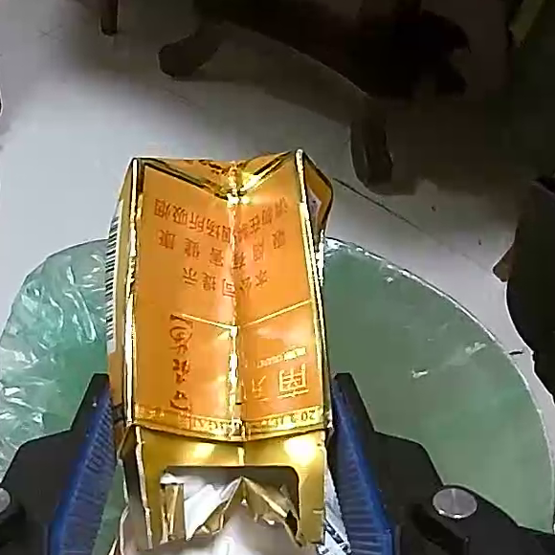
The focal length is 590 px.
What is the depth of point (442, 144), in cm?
122.9
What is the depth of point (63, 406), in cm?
24.5
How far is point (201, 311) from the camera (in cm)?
12.0
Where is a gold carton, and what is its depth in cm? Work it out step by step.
Location: (215, 336)
Endpoints: (108, 348), (324, 350)
Span in the image = sqrt((324 - 108)^2 + (350 - 348)^2) = 216 px
True span: about 4.2 cm
Depth = focal length * true span / span in the image = 590 * 4.2 / 216 = 11.5 cm
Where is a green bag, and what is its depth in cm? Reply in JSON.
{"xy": [439, 383], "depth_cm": 30.1}
